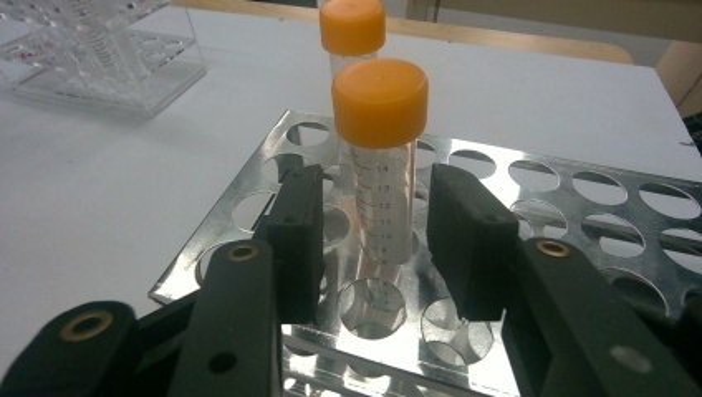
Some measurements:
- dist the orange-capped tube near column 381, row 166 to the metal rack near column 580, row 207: 9.0 cm.
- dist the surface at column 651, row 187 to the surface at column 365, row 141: 12.8 cm.
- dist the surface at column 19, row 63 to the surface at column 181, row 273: 35.9 cm.
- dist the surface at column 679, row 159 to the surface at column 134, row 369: 34.0 cm.
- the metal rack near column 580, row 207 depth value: 12.6 cm.
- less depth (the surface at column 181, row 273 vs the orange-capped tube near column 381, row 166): The orange-capped tube near column 381, row 166.
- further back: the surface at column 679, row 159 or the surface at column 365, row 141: The surface at column 679, row 159.
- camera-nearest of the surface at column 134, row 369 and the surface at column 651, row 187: The surface at column 134, row 369.
